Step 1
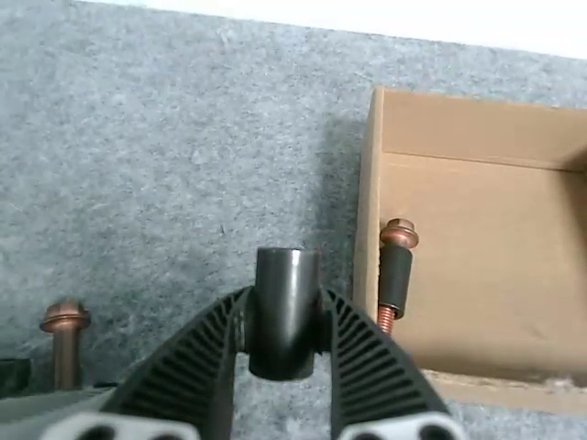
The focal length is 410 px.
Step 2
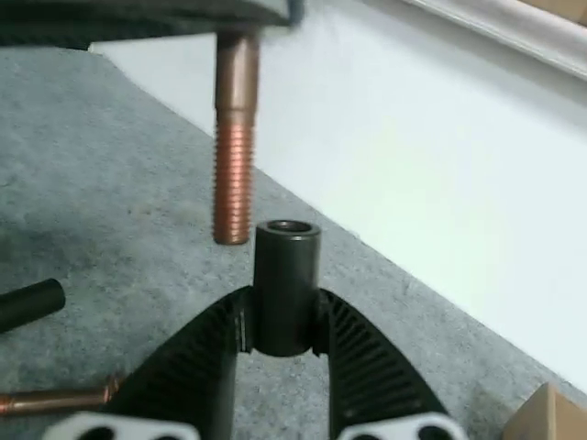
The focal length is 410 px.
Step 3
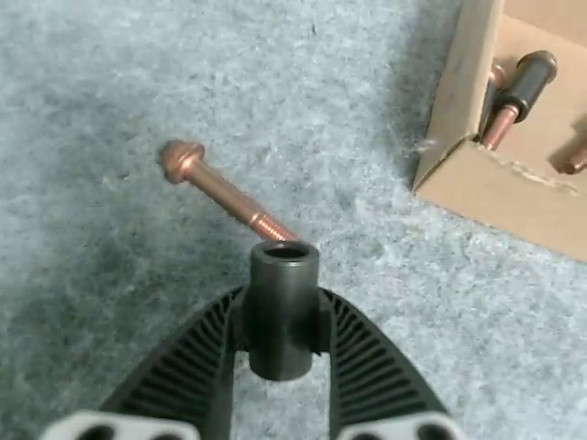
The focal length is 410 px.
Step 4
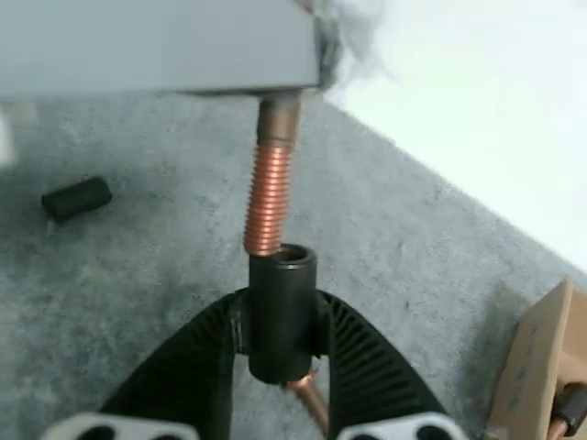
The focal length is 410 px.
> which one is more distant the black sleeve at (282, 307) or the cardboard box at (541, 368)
The cardboard box
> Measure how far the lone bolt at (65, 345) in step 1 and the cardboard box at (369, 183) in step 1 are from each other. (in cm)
Approximately 15.3 cm
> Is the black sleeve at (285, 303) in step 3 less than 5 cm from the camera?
No
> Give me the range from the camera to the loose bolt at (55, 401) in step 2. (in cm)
Approximately 17.6 cm
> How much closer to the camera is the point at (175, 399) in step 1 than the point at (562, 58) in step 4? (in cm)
27.8 cm
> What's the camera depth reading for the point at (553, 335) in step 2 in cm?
Approximately 39.3 cm
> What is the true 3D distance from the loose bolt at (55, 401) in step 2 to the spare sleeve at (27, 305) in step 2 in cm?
Approximately 5.6 cm
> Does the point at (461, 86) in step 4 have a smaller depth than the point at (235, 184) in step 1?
No
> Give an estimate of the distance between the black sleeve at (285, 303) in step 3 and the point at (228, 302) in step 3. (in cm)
Approximately 1.7 cm
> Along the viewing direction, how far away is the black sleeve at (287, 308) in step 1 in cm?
Approximately 10.4 cm
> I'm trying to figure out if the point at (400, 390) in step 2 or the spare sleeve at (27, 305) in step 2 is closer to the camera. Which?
The point at (400, 390) in step 2
